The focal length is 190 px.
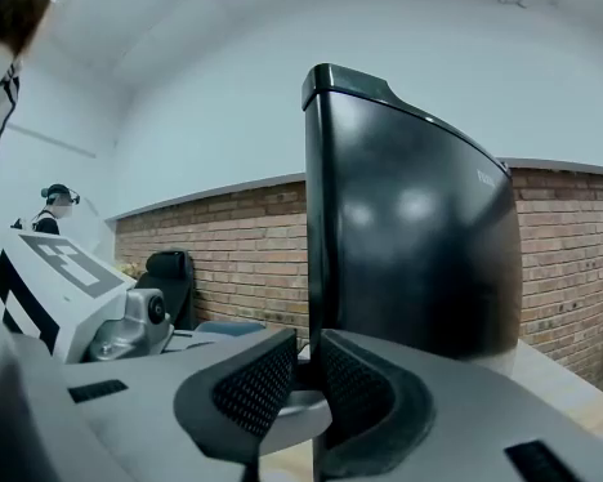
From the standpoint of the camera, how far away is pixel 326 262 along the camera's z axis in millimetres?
118

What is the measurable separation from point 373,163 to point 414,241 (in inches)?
2.53

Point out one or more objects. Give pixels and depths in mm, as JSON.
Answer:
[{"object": "glossy door", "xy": [410, 235], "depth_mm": 129}]

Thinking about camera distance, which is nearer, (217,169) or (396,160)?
(396,160)

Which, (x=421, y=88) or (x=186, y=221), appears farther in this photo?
(x=186, y=221)

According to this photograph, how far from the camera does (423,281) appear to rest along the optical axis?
130 millimetres

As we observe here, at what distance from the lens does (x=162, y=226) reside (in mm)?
1329

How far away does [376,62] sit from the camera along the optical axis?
0.69 m

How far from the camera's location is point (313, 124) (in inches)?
4.91

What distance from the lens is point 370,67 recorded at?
0.70 metres

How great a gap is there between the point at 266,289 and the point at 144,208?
1.14 meters

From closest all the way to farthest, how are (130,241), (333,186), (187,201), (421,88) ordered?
(333,186), (421,88), (187,201), (130,241)

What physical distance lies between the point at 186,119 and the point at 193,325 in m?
1.37

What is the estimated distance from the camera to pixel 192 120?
1084 mm

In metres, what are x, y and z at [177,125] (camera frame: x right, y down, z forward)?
(-0.903, -0.823, 1.145)

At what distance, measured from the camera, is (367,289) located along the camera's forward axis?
0.395ft

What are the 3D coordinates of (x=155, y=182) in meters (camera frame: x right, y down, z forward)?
(-1.055, -0.414, 1.187)

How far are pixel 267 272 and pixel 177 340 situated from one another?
2.777ft
